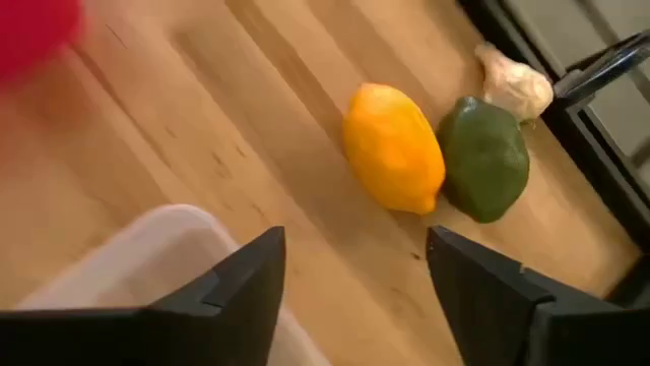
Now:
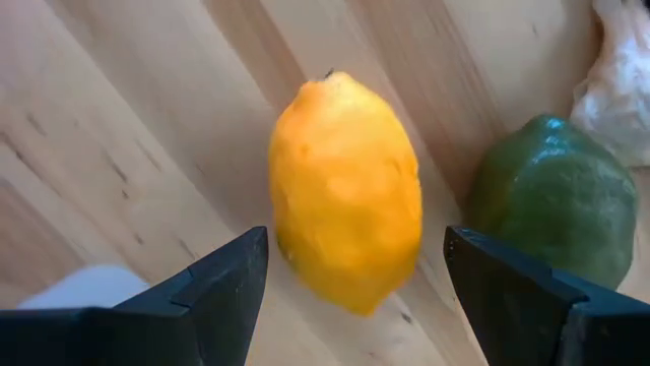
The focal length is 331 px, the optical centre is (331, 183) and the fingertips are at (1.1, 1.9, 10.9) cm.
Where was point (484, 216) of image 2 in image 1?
[446, 151]
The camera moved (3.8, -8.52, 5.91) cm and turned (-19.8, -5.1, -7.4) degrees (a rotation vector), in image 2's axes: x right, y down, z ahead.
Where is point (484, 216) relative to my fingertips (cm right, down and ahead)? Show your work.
In image 1: (446, 151)
Lens distortion: small
With the camera's turn undone = (446, 151) rotated by (19.8, 5.1, 7.4) degrees = (505, 43)
Disparity in y = 43 - 216 = -173 px
Pixels from centre = 43 - 183 = -140 px
Depth = (focal length · move down - pixels from centre · move ahead) / disparity = (331 · (-8.52) - (-140) · 5.91) / (-173) = (-2820.12 - (-827.4)) / (-173) = -1992.72 / (-173) = 11.5 cm
Right of the camera = (x - centre x) · depth / focal length = (484 - 331) · 11.5 / 331 = 5.3 cm
Down from the camera = (y - centre y) · depth / focal length = (216 - 183) · 11.5 / 331 = 1.1 cm
Offset = (right, down, depth) - fingertips = (5.3, 1.1, 11.5) - (1.1, 1.9, 10.9) = (4.2, -0.8, 0.6) cm
Between the fingers? maybe
